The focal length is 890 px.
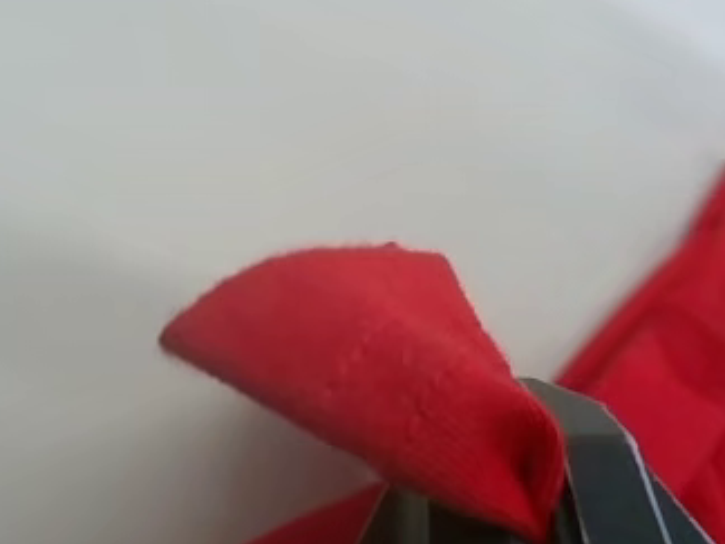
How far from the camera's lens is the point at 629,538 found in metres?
0.06

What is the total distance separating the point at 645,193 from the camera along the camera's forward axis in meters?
0.27

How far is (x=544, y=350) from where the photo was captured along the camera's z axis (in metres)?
0.19

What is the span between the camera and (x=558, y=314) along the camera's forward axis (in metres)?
0.20

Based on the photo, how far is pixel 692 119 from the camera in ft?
1.05

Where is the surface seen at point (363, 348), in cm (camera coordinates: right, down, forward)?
(0.0, 0.5, 6.3)

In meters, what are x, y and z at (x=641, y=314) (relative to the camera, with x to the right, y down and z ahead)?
(0.069, 0.011, 0.216)

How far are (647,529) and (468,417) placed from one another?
1.5cm

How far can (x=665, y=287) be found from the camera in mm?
230

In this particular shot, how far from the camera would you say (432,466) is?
61 mm

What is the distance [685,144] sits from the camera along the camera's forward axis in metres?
0.30

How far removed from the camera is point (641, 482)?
0.219 ft

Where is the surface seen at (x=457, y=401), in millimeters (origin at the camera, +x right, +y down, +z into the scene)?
(7, 10, 64)
